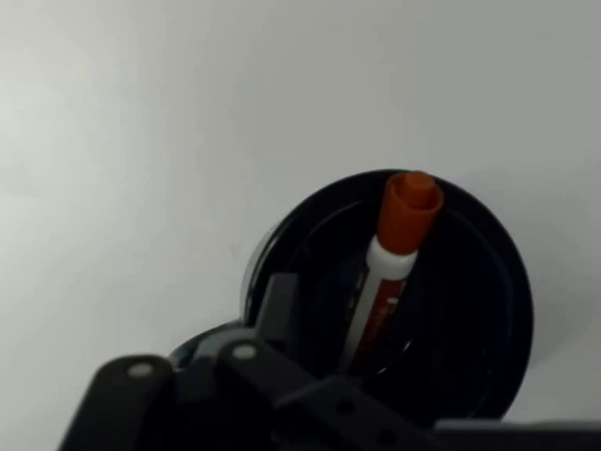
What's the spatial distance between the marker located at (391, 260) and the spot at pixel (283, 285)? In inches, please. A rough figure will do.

About 2 inches apart.

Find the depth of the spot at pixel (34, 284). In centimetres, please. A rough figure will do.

About 26 centimetres.

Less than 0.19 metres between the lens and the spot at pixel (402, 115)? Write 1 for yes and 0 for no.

0

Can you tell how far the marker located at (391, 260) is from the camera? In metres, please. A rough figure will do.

It's about 0.19 metres away.

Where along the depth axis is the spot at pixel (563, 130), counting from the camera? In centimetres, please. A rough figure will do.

Maybe 31 centimetres.

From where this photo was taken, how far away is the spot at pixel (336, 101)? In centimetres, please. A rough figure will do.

It's 28 centimetres away.

